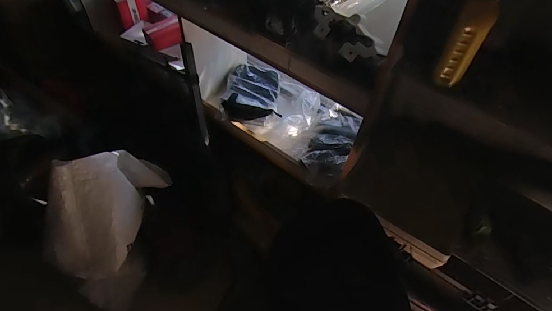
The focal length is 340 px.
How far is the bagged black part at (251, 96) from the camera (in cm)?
131.2
